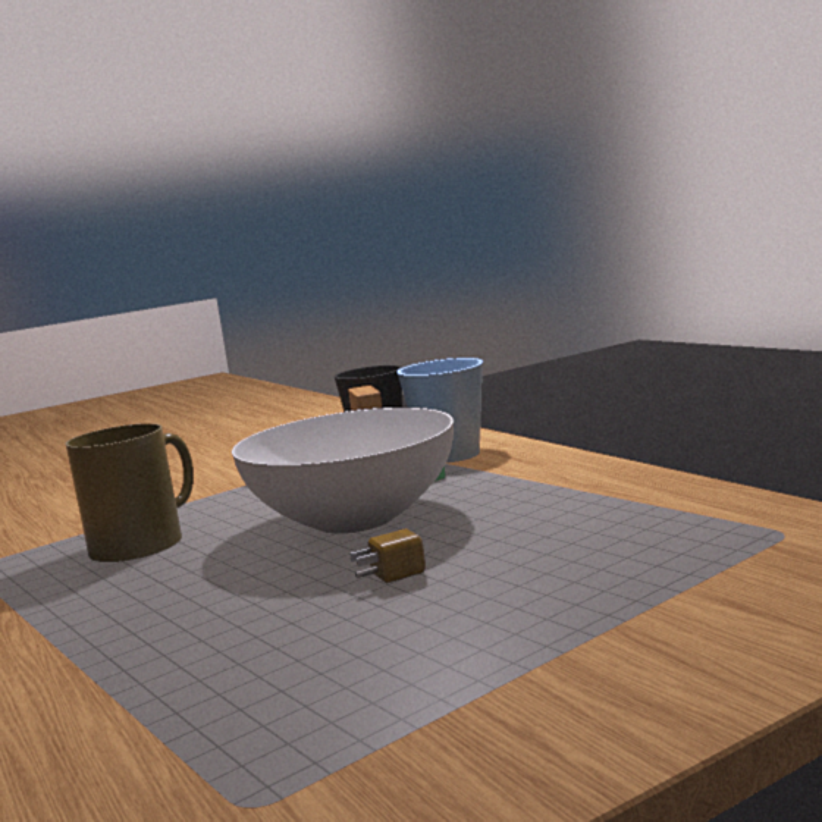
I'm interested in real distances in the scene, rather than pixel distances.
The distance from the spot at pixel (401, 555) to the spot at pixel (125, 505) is 258 mm.
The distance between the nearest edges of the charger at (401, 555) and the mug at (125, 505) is 212 mm.
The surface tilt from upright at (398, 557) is 2 deg.
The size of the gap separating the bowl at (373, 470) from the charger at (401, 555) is 51 mm.
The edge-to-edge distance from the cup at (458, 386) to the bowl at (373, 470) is 69 mm.
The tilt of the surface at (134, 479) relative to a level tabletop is 90 deg.
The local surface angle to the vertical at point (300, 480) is 12 deg.
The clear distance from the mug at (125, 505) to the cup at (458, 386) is 225 mm.
